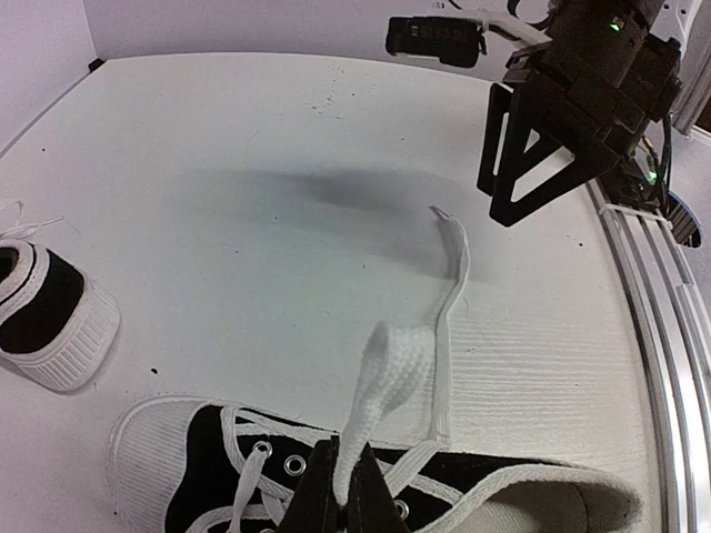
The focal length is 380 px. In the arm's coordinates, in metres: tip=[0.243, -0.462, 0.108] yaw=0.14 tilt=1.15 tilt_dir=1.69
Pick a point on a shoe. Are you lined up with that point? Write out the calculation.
Shoe: at (198, 465)
Where the gripper would land, going straight down: (338, 487)
Gap right in the picture ≈ -0.062 m
Gap up in the picture ≈ 0.001 m
Picture right, in the arm's axes = (cos(yaw), sin(yaw)) = (cos(0.14), sin(0.14)) = (0.990, 0.140)
Picture up, in the arm's axes = (-sin(yaw), cos(yaw)) = (-0.140, 0.990)
Move = gap right × picture right + gap up × picture up = -0.062 × (0.990, 0.140) + 0.001 × (-0.140, 0.990) = (-0.062, -0.008) m
Goal = tip + move = (0.243, -0.462) + (-0.062, -0.008) = (0.181, -0.470) m
Distance to move = √((-0.062)² + (-0.008)²) = 0.063 m
Lined up (within 0.02 m)? 0.063 ≥ 0.02, so no
